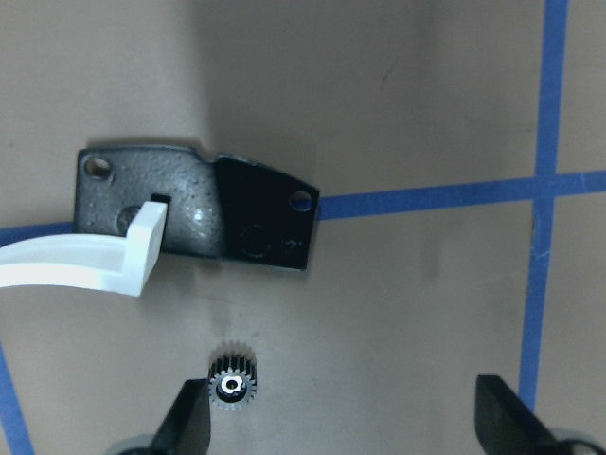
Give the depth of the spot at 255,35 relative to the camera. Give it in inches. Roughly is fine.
7in
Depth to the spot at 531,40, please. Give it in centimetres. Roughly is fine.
19cm
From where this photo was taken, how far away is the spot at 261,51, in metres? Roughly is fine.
0.18m
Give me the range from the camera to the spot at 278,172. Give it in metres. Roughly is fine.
0.18m
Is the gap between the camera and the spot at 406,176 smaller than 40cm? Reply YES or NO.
YES
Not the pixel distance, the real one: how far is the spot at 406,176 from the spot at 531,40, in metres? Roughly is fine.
0.08m
